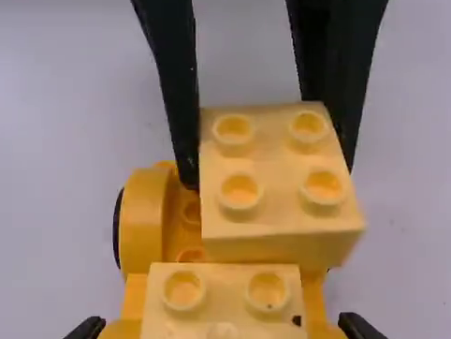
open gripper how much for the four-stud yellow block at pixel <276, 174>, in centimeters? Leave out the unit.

3.3

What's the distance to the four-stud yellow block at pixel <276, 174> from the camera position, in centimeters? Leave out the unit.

8.2

